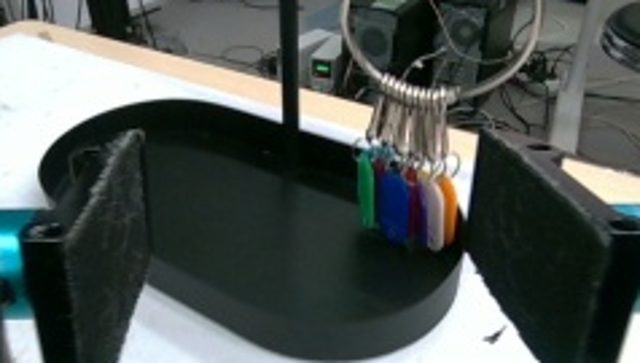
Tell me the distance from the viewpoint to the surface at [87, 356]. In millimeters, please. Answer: roughly 77 millimeters
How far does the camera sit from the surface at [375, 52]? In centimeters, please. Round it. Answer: roughly 164 centimeters
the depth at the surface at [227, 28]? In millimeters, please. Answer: roughly 2456 millimeters
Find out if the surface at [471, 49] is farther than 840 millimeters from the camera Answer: yes
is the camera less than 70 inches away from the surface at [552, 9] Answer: no
